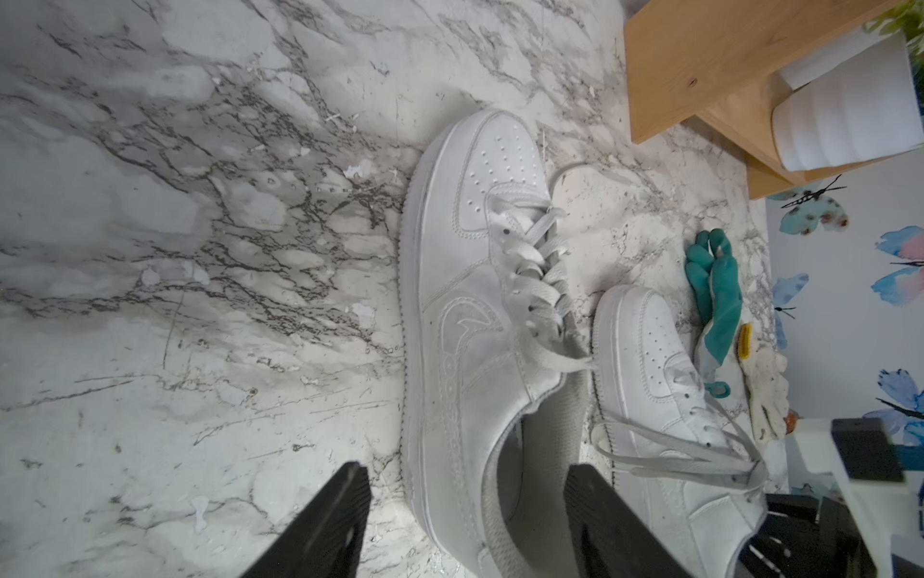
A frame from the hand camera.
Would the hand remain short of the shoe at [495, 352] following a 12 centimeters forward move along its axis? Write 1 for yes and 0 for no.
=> 0
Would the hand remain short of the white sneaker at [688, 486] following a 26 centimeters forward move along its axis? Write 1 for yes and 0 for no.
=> 0
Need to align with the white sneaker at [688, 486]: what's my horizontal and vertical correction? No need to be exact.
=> right 18 centimeters / down 16 centimeters
